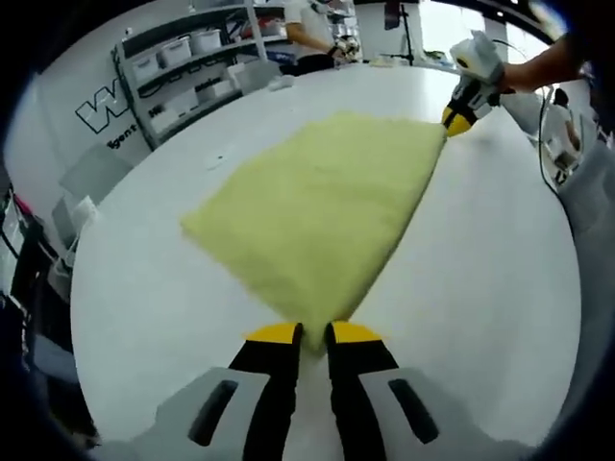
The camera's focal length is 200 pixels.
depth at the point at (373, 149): 25 centimetres
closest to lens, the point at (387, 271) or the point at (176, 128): the point at (387, 271)
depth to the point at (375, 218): 17 centimetres
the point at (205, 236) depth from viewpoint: 20 centimetres
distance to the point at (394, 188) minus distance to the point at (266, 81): -146 centimetres
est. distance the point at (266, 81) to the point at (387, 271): 222 centimetres
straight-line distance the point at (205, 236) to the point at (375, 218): 17 centimetres
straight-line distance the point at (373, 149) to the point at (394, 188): 9 centimetres
